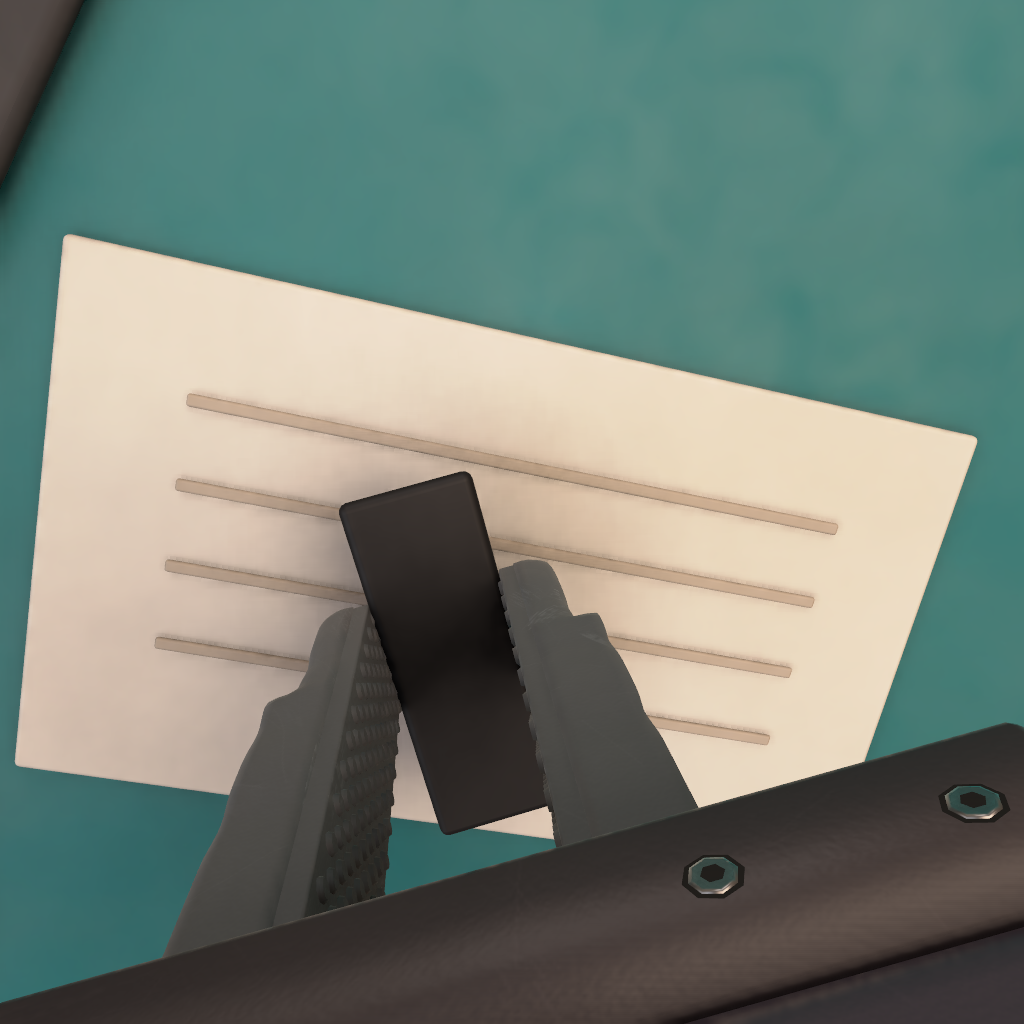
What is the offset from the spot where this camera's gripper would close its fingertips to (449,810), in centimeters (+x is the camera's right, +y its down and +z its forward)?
(0.0, 4.0, 0.5)

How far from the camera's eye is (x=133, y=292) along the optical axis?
0.608 ft

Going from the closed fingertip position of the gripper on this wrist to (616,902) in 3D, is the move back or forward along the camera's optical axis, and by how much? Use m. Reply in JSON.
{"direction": "back", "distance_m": 0.119}

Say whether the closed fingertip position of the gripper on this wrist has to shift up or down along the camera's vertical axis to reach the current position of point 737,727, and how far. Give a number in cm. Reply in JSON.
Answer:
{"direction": "down", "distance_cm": 3.1}

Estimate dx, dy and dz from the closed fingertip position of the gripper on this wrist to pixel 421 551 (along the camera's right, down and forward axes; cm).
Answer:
(-0.5, -1.9, -1.0)

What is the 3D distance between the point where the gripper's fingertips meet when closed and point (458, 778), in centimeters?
3.2

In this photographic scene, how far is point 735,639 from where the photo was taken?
0.220 m

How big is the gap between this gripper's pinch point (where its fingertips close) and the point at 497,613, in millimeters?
13

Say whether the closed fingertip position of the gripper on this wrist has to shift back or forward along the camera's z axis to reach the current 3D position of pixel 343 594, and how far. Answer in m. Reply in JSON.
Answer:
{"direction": "forward", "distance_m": 0.022}

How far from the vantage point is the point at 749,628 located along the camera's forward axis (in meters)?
0.220

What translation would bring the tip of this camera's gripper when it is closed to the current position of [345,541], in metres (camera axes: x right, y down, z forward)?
(-0.026, -0.020, 0.021)

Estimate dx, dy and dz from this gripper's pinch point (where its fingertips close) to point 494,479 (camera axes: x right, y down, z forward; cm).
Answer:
(1.0, -3.5, 2.0)

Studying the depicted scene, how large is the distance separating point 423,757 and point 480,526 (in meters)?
0.053

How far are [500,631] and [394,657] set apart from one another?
23 millimetres

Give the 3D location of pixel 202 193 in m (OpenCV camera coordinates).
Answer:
(-0.067, -0.069, 0.184)

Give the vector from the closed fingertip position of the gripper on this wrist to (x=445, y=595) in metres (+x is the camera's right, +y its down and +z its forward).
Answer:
(0.000, -0.009, -0.007)

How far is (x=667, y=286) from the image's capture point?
199mm

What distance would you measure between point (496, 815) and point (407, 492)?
0.077 metres

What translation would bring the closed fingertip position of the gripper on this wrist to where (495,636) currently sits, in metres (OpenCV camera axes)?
(0.010, 0.000, -0.003)

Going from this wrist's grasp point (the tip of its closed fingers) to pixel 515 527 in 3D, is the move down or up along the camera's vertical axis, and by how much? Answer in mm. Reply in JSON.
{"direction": "up", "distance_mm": 23}
